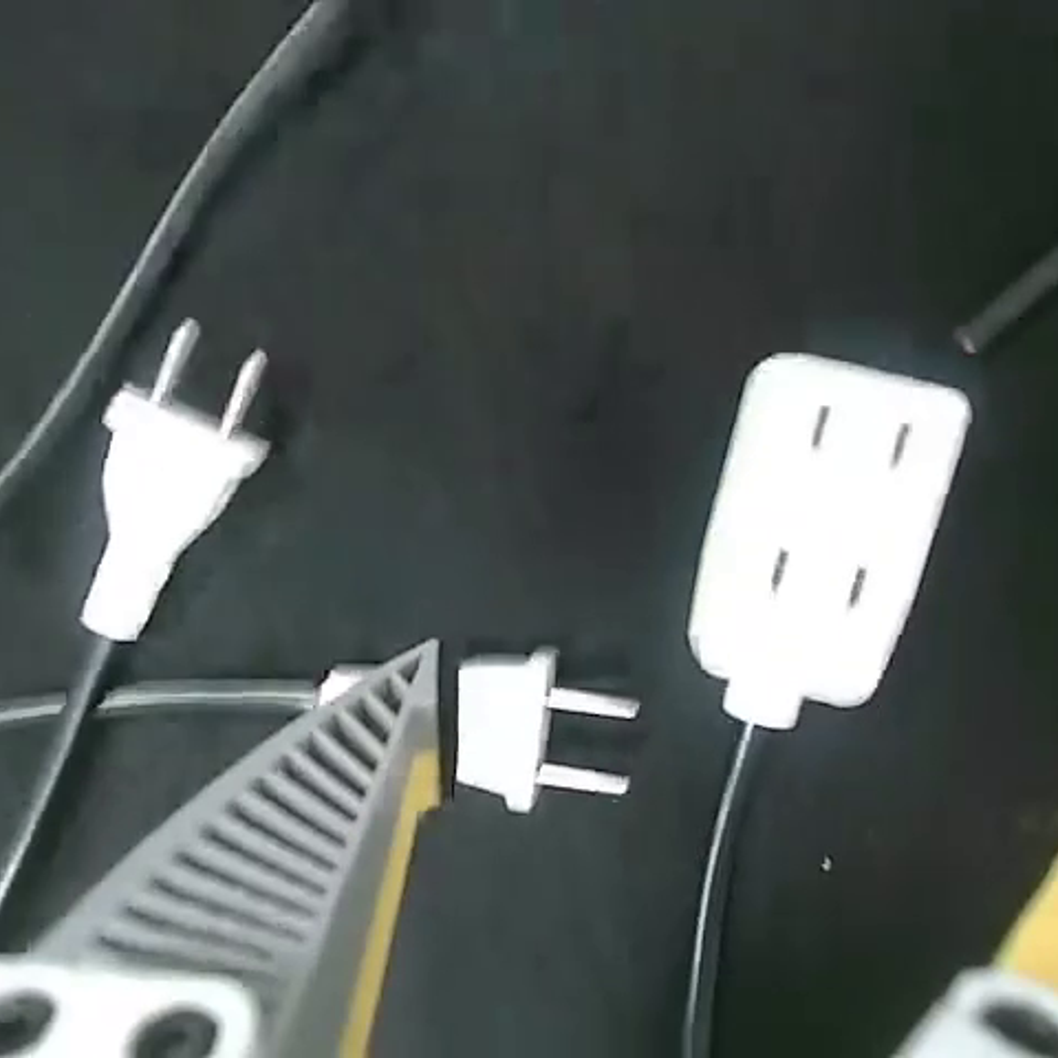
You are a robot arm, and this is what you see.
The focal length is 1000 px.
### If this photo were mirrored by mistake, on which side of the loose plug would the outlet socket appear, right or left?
Left

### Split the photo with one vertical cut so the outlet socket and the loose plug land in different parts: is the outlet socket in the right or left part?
Right

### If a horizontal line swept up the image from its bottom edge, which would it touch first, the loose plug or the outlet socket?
The loose plug

